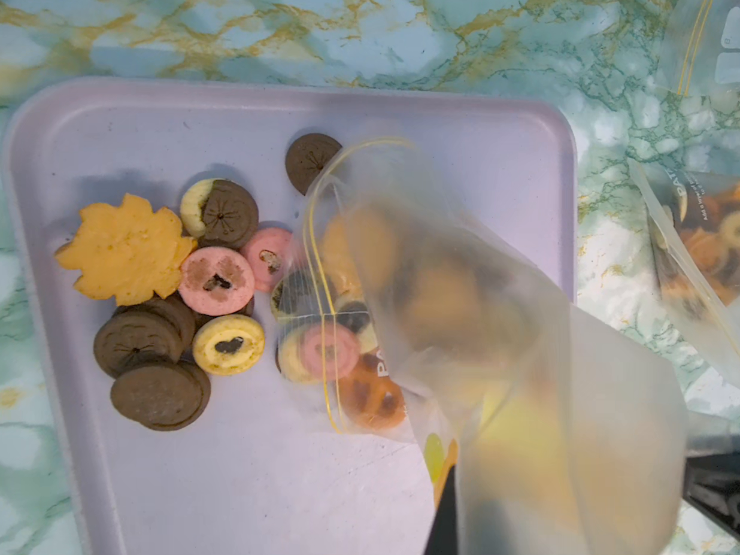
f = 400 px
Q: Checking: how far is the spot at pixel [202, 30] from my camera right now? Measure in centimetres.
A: Around 20.3 centimetres.
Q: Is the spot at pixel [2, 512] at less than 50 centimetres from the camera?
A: Yes.
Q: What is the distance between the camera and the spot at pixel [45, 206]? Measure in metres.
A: Depth: 0.205 metres.
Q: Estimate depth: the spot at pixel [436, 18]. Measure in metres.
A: 0.219 metres, roughly.
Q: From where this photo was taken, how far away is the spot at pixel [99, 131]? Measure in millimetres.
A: About 203 millimetres.
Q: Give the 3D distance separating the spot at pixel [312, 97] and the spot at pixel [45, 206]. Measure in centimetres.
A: roughly 12.1 centimetres
